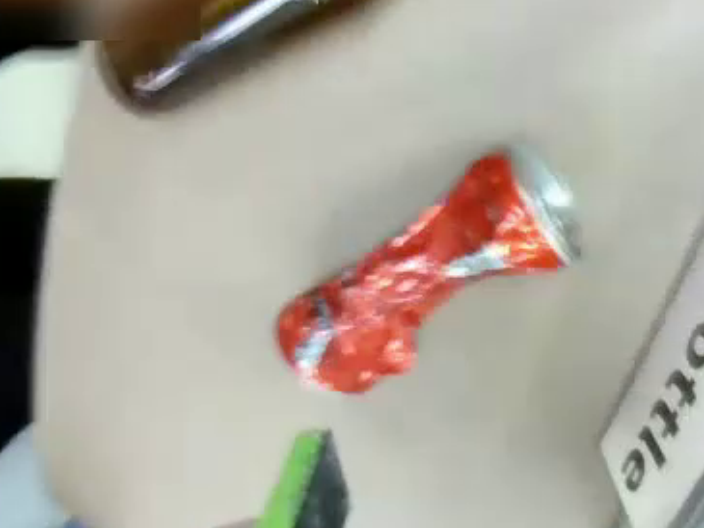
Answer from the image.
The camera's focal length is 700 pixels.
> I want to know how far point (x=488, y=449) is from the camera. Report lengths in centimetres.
around 31.4cm
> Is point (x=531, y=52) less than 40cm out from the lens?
yes
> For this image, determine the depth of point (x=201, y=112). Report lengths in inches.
around 12.5in
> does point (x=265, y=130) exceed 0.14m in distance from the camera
yes
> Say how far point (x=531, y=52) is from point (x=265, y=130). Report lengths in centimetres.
around 12.2cm
